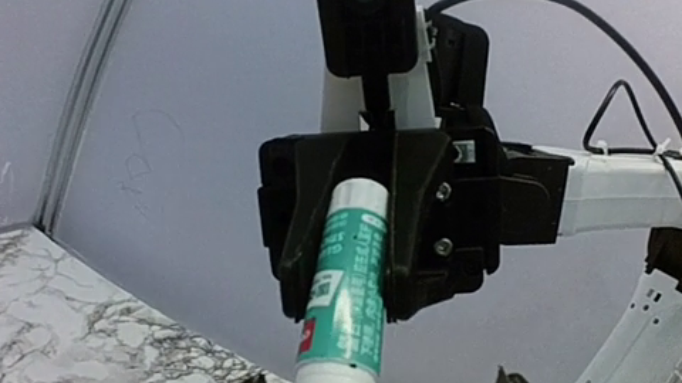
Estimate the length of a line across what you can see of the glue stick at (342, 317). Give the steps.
Physical size ≈ 1.8 cm
Edge pixels: (305, 312), (382, 323)
Size in pixels = sqrt((382 - 305)^2 + (323 - 312)^2) = 78 px
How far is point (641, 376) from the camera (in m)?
0.357
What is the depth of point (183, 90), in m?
0.652
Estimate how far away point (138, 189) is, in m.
0.662
